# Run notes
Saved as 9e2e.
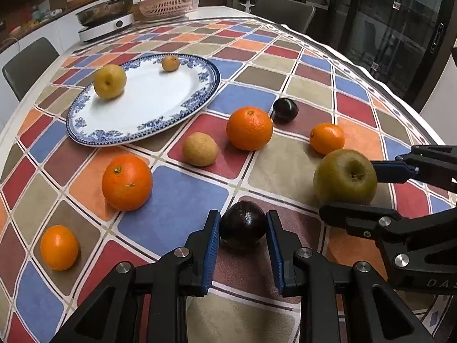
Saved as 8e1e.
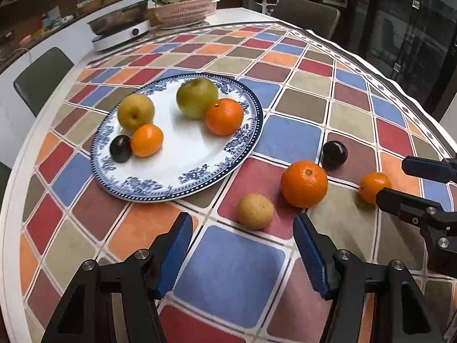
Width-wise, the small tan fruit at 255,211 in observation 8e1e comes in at 2.9 centimeters.
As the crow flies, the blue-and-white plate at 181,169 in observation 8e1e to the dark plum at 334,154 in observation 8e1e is 15.0 centimeters.
